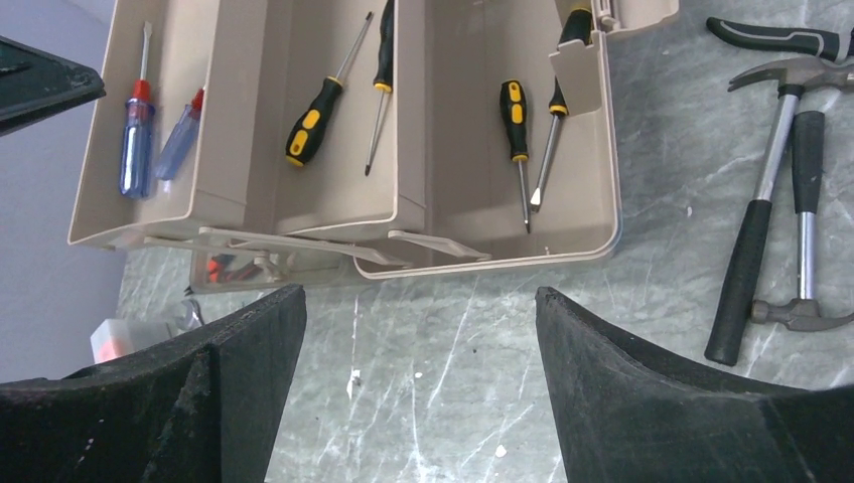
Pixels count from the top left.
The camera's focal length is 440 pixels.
How far must you still advance to be level with the blue screwdriver seen at <134, 185>? Use a full sentence. -> The forward distance from the fingertips along the approach axis to the blue screwdriver seen at <134, 185> is 20 centimetres.
In which direction and by how much should the end effector translate sideways to align with the blue screwdriver seen at <134, 185>? Use a full sentence. -> For the fingers to line up with the blue screwdriver seen at <134, 185>, the hand should shift 26 centimetres to the left.
